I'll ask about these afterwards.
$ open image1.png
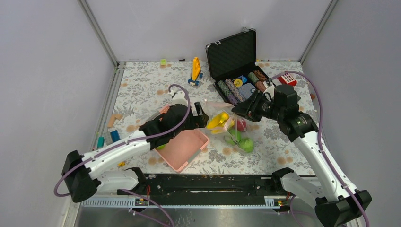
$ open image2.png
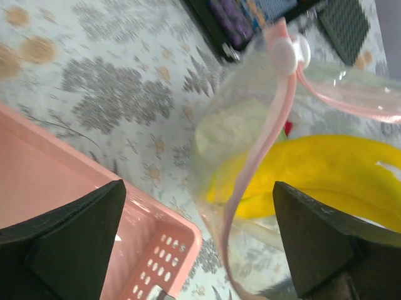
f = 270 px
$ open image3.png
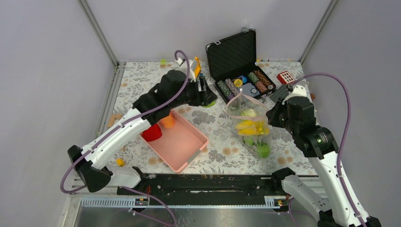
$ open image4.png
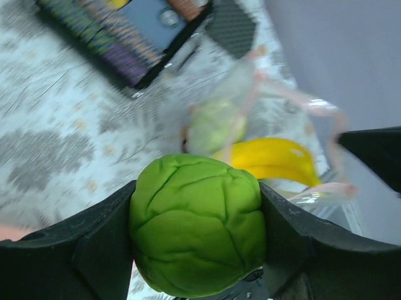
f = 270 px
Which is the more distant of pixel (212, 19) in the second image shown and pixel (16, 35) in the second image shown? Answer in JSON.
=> {"value": "pixel (212, 19) in the second image shown"}
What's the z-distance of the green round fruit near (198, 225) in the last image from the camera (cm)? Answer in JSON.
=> {"value_cm": 10.4}
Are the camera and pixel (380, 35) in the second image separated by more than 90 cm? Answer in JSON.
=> {"value": false}
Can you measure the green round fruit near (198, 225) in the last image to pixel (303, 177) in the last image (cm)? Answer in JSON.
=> {"value_cm": 27.3}
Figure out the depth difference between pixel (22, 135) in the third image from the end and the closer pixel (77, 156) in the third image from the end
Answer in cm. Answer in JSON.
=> {"value_cm": 3.5}
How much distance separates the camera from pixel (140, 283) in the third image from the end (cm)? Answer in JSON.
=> {"value_cm": 28.0}
